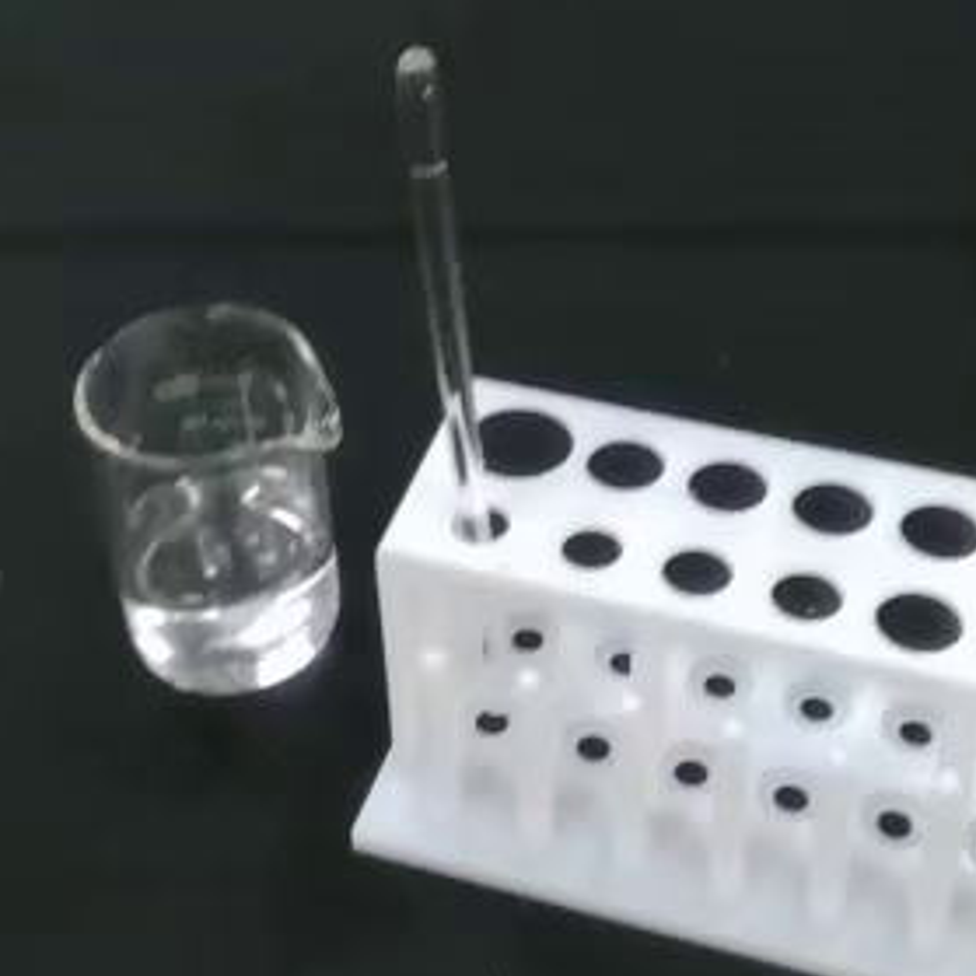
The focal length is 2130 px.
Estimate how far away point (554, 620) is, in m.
0.560
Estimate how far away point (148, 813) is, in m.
0.599
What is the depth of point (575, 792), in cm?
59.1
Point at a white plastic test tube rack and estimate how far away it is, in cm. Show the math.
Location: (935, 739)
Edges: (773, 959), (876, 462)
Span in the image = √((876 - 773)² + (959 - 462)²) = 508 px
True span ≈ 13.0 cm
Depth = focal length · true span / span in the image = 2130 · 13.0 / 508 = 54.5 cm
